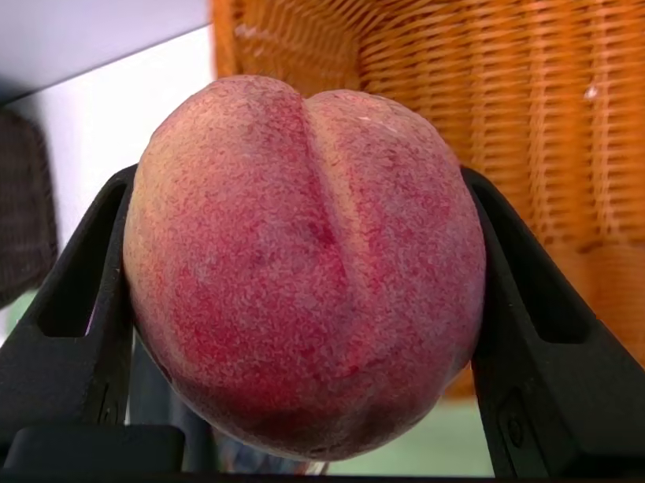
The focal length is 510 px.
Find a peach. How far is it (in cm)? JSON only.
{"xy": [304, 245], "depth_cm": 7.4}
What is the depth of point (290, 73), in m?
0.243
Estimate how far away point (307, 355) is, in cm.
7.2
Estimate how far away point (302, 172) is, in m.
0.079
